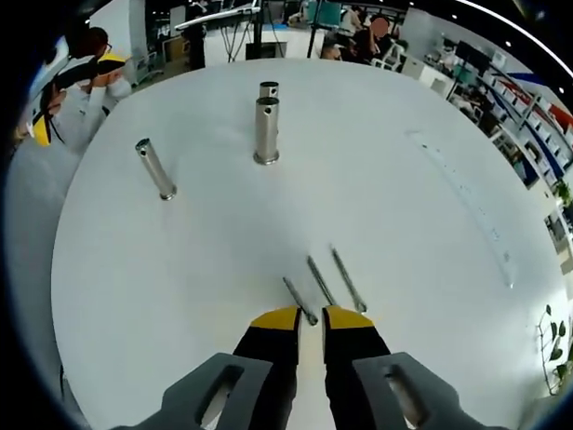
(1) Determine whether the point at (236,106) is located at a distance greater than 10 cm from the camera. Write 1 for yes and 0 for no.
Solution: 1
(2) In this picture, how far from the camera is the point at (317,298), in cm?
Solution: roughly 12.5 cm
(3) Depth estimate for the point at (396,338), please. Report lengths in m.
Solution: roughly 0.108 m
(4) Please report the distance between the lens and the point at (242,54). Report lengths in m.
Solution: roughly 1.389 m
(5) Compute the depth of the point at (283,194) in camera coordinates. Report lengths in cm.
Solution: roughly 17.2 cm
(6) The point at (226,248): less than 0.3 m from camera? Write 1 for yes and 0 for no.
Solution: 1
